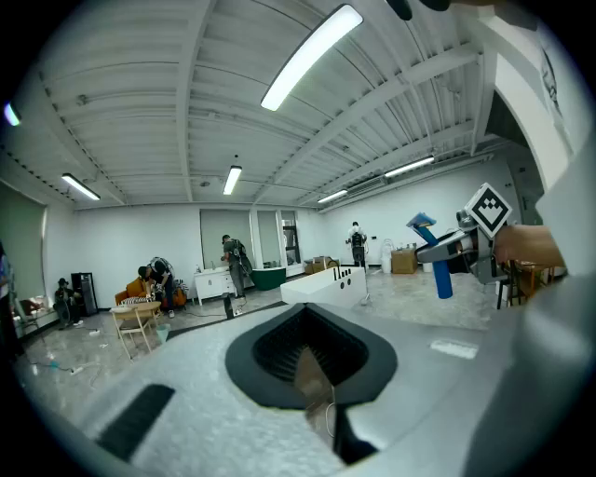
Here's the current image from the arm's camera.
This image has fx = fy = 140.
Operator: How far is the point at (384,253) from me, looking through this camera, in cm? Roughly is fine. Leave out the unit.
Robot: 409
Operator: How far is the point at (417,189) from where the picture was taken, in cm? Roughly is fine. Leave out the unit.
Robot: 342
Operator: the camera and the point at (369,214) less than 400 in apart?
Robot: Yes.
